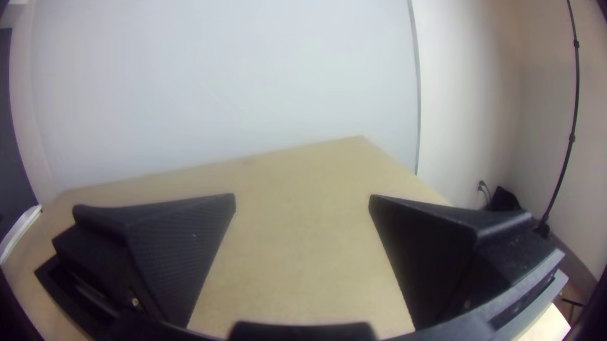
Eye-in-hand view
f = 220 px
Question: Does pixel (x=254, y=210) sit beyond the 9 in mark from the camera? Write 1 for yes and 0 for no.
Answer: 1

Question: Does pixel (x=347, y=64) sit beyond the 10 in mark from the camera? Write 1 for yes and 0 for no.
Answer: 1

Question: Does pixel (x=440, y=187) sit beyond the 20 in mark from the camera? Write 1 for yes and 0 for no.
Answer: 1

Question: Does pixel (x=346, y=118) sit beyond the 37 in mark from the camera? Write 1 for yes and 0 for no.
Answer: 0

Question: Does pixel (x=441, y=123) sit beyond the 54 in mark from the camera? Write 1 for yes and 0 for no.
Answer: 0

Question: Does pixel (x=333, y=20) sit beyond the 40 in mark from the camera? Write 1 for yes and 0 for no.
Answer: 0

Question: I need the actual distance from pixel (x=440, y=187) to pixel (x=254, y=210), not the on-screen one. I need it in inches. Use a full sentence.
Answer: Pixel (x=254, y=210) lies at a distance from pixel (x=440, y=187) of about 37.0 in.

Question: Let me know the depth of pixel (x=262, y=164). I need it in inches. Use a full sentence.
Answer: The range from the camera to pixel (x=262, y=164) is 19.7 in.

